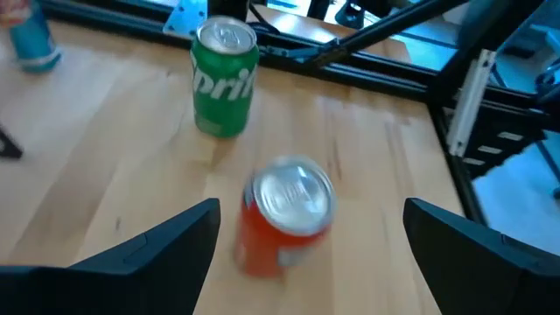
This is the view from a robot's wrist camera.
(1) Setting something down next to the slim can seen at [22, 18] but not between the slim can seen at [22, 18] and the red can seen at [289, 200], which side of the slim can seen at [22, 18] should it go, left or right?
Options: right | left
Solution: left
(2) Suppose a gust pushed the slim can seen at [22, 18] rightward in the camera's view. Would that bring it nearer to the red can seen at [289, 200] side to side?
Options: no | yes
Solution: yes
(3) In an image editor, if I drag the gripper horizontally until it overlaps the green can seen at [224, 51], which direction, right or left, do I drag?
Options: right | left
Solution: left
